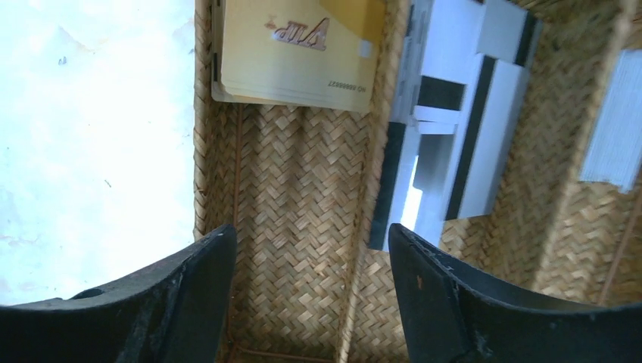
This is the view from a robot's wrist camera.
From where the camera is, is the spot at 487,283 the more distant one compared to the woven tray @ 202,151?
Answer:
no
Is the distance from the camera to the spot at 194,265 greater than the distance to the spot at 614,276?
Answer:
no
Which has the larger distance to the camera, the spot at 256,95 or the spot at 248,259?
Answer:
the spot at 248,259
